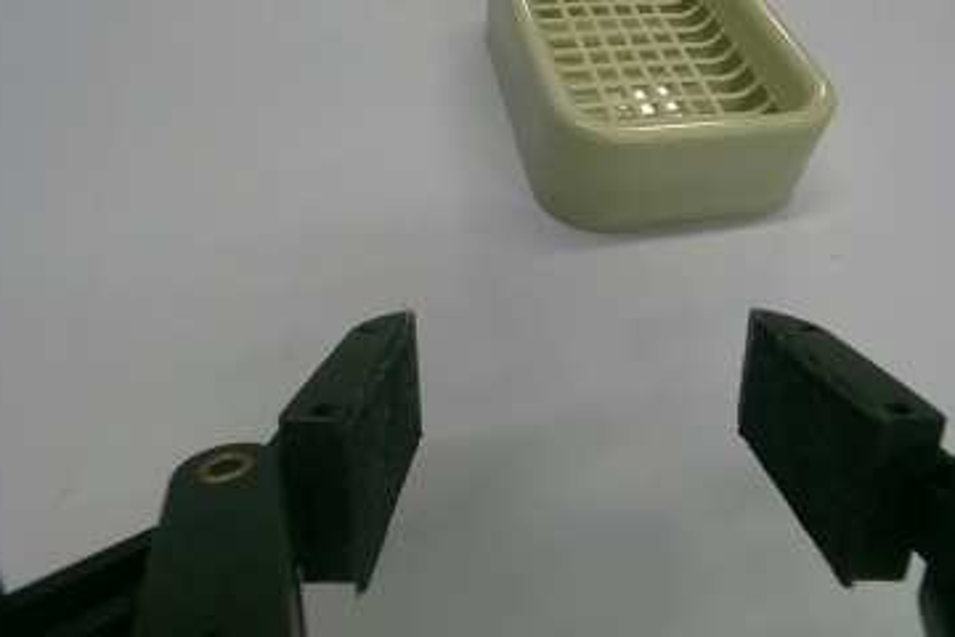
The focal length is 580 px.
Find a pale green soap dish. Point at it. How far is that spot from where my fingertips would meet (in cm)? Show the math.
Where the fingertips would meet: at (571, 357), depth ≈ 11.4 cm
Pale green soap dish: at (669, 96), depth ≈ 18.5 cm
Forward = object depth - fingertip depth = 18.5 - 11.4 = 7.1 cm
Right of the fingertips ≈ 3.8 cm
Down from the fingertips ≈ -7.9 cm
Total distance = √(forward² + right² + down²) = √(7.1² + 3.8² + (-7.9)²) = 11.3 cm
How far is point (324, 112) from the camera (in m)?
0.193
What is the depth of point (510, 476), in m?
0.129
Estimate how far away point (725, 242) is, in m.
0.171
